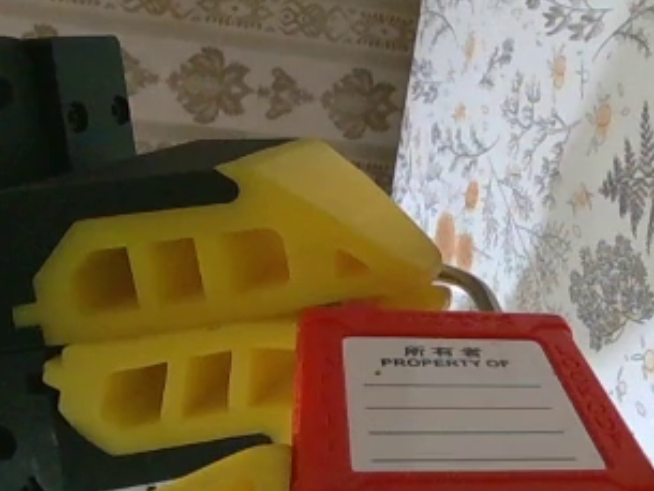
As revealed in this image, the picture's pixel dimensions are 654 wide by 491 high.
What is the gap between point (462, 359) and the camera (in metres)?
0.101

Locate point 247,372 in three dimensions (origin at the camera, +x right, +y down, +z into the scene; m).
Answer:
(-0.012, 0.020, 0.142)

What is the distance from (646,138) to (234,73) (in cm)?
47.2

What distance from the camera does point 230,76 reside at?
759 mm

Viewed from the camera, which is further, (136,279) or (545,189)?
(545,189)

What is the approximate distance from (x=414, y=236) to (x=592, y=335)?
10.99 inches

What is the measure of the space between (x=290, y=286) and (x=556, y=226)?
327 mm

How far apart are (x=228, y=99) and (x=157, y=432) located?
644 mm

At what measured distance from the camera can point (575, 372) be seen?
98 mm

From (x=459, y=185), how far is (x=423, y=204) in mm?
73

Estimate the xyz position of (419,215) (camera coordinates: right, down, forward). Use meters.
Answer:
(0.073, -0.024, 0.660)

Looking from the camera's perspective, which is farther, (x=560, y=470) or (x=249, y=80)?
(x=249, y=80)

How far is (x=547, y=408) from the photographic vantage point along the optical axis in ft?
0.301

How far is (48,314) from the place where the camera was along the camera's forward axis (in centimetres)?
14.3

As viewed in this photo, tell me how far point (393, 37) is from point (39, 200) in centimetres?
67.0

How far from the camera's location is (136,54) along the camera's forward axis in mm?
739

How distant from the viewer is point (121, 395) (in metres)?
0.147

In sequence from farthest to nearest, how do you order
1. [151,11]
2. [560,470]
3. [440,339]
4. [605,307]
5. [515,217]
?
[151,11] > [515,217] > [605,307] > [440,339] > [560,470]

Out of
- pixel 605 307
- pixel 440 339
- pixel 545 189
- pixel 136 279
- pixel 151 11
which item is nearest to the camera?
pixel 440 339

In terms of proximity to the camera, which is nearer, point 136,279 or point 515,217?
point 136,279

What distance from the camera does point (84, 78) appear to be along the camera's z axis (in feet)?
0.596

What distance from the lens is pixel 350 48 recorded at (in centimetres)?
76.8

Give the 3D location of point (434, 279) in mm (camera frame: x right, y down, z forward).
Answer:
(18, 6, 142)
